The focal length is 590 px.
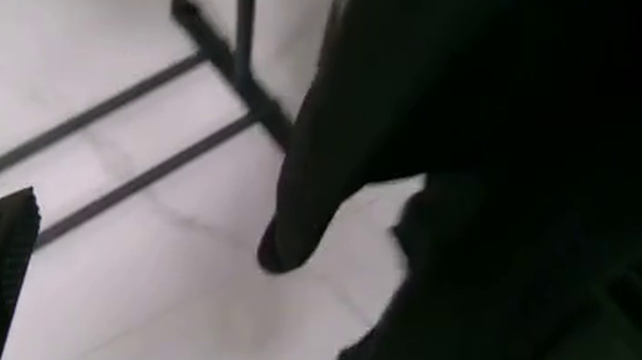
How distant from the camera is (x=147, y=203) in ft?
2.66

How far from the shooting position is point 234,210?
829 mm

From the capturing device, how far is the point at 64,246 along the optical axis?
75.9 cm

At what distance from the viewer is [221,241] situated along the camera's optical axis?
80.2cm

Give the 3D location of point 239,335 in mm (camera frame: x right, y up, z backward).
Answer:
(-106, -202, -743)

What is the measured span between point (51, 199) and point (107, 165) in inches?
3.77

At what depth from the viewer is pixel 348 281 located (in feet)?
2.64

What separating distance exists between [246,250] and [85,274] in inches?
8.76

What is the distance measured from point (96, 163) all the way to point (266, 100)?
0.905ft

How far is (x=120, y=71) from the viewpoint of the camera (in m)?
0.92

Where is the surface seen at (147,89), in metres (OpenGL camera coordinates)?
(-0.275, 0.144, -0.904)

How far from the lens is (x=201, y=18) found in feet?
3.13

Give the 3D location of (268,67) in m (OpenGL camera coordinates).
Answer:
(-0.091, 0.187, -0.996)

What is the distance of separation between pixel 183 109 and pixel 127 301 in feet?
1.04

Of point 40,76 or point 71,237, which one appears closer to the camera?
point 71,237

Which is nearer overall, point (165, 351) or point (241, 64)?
point (165, 351)

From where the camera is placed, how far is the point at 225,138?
34.78 inches

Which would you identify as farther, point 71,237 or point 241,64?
point 241,64

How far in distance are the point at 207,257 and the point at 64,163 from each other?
261 mm

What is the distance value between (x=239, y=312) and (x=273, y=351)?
6.8cm

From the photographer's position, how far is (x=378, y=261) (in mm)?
825
